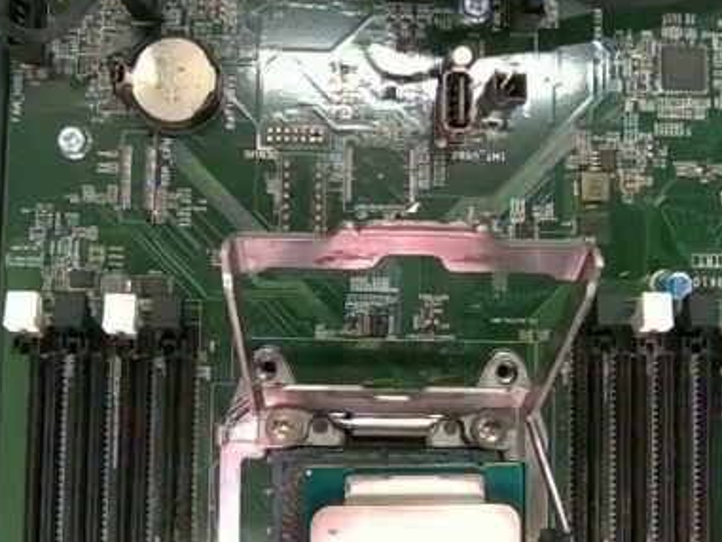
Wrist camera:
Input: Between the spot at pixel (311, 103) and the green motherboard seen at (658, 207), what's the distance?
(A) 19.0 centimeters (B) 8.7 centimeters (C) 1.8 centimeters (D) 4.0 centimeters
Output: B
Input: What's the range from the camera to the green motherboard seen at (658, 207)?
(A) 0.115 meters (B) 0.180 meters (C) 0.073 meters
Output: B
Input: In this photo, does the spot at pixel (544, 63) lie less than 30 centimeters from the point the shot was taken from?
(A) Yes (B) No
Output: A
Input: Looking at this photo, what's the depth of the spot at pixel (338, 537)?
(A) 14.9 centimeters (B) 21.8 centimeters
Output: A
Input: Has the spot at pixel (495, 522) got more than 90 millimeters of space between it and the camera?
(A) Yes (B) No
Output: A
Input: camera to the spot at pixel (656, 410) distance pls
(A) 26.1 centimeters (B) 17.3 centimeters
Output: B
